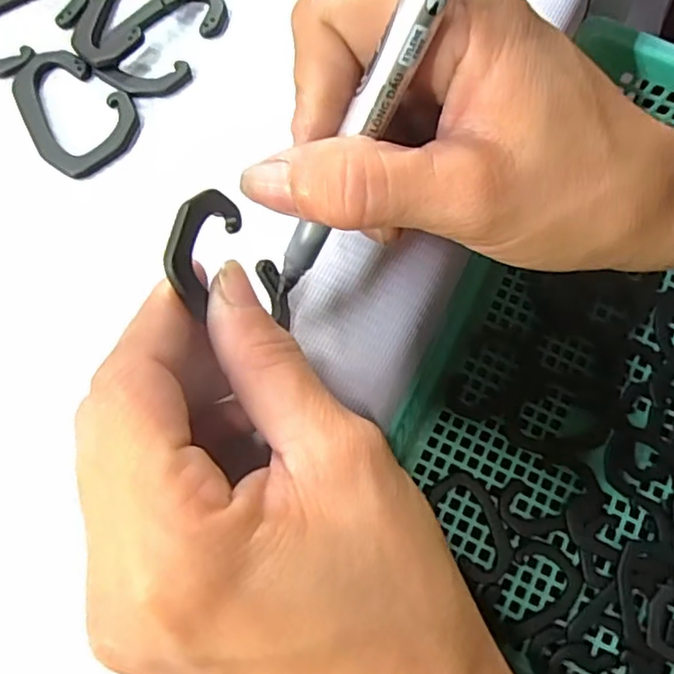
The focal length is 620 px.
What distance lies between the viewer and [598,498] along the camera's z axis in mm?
321

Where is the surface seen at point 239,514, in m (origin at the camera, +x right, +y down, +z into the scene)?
(-0.018, 0.033, 0.119)

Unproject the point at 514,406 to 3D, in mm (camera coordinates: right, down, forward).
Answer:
(94, 37, 334)

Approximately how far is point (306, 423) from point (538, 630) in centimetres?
23.2

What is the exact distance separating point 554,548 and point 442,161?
24.5cm

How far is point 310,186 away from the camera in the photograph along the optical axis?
0.143m

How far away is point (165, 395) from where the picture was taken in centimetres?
12.8

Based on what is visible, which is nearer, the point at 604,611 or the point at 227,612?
the point at 227,612

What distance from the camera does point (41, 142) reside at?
0.211m

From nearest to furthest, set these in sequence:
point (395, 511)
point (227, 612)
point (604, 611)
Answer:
1. point (227, 612)
2. point (395, 511)
3. point (604, 611)

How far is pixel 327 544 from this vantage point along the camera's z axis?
123mm

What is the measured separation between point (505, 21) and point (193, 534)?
125 millimetres

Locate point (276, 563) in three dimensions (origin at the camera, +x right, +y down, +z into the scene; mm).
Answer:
(-11, 42, 117)

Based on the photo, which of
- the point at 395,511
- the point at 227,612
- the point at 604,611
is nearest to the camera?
the point at 227,612

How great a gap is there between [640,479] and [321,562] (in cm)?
26.1

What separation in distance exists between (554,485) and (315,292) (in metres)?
0.199

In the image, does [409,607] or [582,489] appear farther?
[582,489]

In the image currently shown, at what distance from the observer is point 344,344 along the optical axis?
187 millimetres

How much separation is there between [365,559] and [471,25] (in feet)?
0.382

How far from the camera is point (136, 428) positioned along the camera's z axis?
0.121 meters

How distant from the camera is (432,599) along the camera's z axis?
12.9 centimetres

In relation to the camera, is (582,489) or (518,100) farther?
(582,489)

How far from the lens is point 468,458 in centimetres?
32.5
